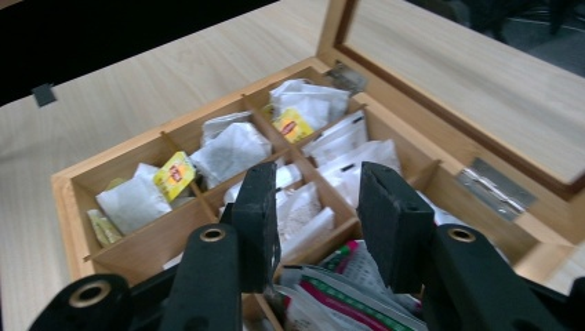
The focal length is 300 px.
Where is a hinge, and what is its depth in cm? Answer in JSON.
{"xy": [502, 195], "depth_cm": 17.8}
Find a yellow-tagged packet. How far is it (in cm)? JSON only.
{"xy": [175, 175], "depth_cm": 19.9}
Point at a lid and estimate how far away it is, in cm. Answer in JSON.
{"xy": [508, 98], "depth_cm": 33.6}
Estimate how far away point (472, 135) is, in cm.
18.6
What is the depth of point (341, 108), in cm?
24.3
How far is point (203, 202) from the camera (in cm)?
18.6
